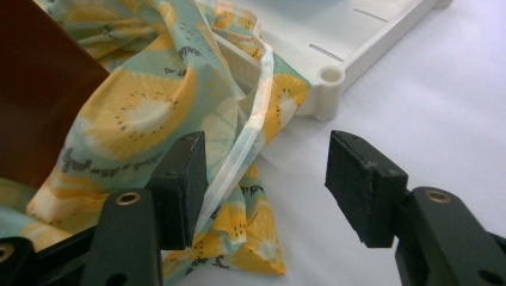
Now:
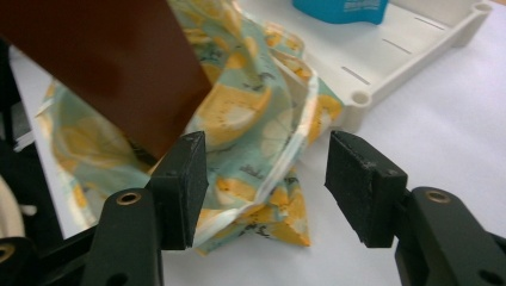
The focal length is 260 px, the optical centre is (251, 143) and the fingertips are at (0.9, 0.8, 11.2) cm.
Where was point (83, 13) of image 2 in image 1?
out of view
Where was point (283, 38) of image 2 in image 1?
[235, 17]
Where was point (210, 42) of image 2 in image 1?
[151, 32]
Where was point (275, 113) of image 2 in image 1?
[211, 105]
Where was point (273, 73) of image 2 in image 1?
[200, 47]
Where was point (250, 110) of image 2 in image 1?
[165, 102]
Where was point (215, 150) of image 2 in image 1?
[129, 165]
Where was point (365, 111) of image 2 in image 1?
[340, 91]
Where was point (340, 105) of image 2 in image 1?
[306, 86]
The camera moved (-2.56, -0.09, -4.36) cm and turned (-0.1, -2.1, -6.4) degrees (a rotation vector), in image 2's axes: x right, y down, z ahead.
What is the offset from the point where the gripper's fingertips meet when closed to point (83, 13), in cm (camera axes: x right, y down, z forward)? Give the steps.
Same point in image 1: out of view, so can't triangulate
Depth by eye ≈ 8.8 cm
Right of the camera = (x − centre x) × depth ÷ focal length = (83 − 251) × 8.8 ÷ 260 = -5.7 cm
Down from the camera = (y − centre y) × depth ÷ focal length = (13 − 143) × 8.8 ÷ 260 = -4.4 cm
From the fingertips = (right, down, depth) − fingertips = (-5.7, -4.4, 8.8) − (0.9, 0.8, 11.2) = (-6.6, -5.2, -2.4) cm
Between the fingers? no
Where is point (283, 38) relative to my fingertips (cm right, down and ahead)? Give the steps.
Same point in image 1: (235, 17)
Lens distortion: small
Without the rotation = (235, 17) rotated by (0.1, 2.1, 6.4) degrees = (259, 16)
Shift in x = 259 − 283 = -24 px
Pixels from centre = 259 − 251 = 8 px
Depth = (focal length × move right − pixels from centre × move ahead) ÷ shift = (260 × (-2.56) − 8 × (-4.36)) ÷ (-24) = (-665.6 − (-34.88)) ÷ (-24) = -630.72 ÷ (-24) = 26.3 cm
Right of the camera = (x − centre x) × depth ÷ focal length = (283 − 251) × 26.3 ÷ 260 = 3.2 cm
Down from the camera = (y − centre y) × depth ÷ focal length = (38 − 143) × 26.3 ÷ 260 = -10.6 cm
From the fingertips = (right, down, depth) − fingertips = (3.2, -10.6, 26.3) − (0.9, 0.8, 11.2) = (2.3, -11.4, 15.1) cm
Between the fingers? no
